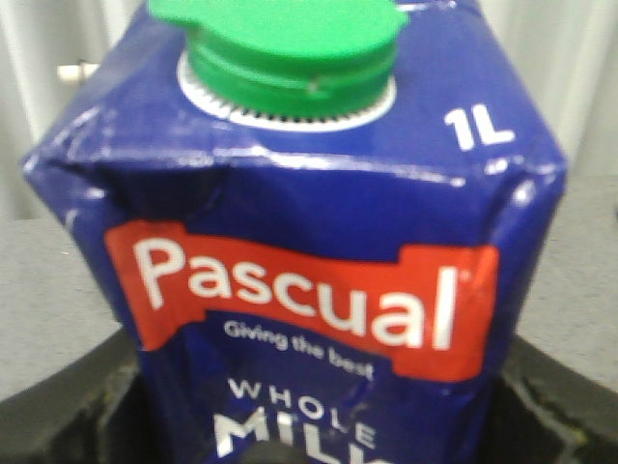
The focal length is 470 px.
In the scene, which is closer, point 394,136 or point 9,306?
point 394,136

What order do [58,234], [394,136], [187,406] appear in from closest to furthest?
[394,136] < [187,406] < [58,234]

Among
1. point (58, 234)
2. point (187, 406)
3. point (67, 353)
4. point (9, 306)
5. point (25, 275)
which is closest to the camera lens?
point (187, 406)

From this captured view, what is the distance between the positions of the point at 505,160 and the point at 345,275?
25mm

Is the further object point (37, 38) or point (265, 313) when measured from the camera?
point (37, 38)

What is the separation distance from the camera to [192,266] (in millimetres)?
67

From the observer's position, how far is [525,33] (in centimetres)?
53.1

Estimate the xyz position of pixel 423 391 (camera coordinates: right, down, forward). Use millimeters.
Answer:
(17, 27, 71)

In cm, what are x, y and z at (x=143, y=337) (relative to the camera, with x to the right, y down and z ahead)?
(-2.6, 1.9, 7.3)

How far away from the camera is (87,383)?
0.243 feet

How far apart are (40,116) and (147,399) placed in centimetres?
44.8

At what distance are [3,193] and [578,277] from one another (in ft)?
1.84

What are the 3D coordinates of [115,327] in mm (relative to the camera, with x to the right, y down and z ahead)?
(-145, 87, 357)

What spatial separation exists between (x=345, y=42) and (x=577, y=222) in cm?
50.7

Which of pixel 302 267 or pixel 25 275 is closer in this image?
pixel 302 267

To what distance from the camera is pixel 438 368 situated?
0.07m

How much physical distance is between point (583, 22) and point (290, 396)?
0.57m

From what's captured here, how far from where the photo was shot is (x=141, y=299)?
0.07 m

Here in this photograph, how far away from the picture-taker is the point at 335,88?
0.06 m

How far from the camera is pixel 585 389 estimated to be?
0.07m

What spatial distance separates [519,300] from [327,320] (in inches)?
1.02

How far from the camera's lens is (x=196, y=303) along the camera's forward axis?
0.07 meters

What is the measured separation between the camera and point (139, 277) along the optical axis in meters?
0.07
